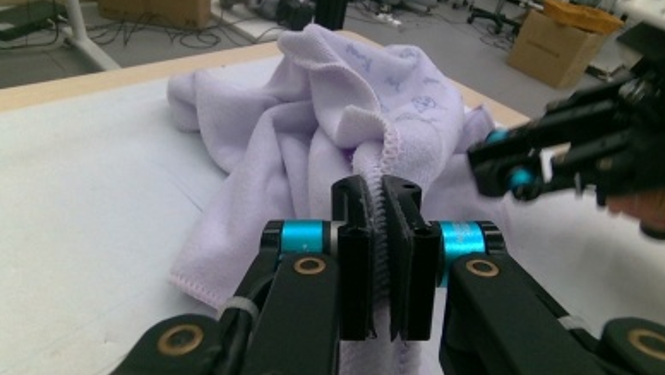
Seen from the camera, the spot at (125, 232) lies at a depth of 21.3 cm.
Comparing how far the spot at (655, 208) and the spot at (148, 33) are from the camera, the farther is the spot at (148, 33).
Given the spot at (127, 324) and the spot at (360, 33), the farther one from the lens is the spot at (360, 33).
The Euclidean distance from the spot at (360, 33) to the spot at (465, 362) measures 266.4 cm.
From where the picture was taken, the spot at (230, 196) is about 21.3 cm away.
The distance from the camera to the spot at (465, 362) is 7.0 cm.
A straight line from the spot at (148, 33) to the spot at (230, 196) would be 204.4 cm long.
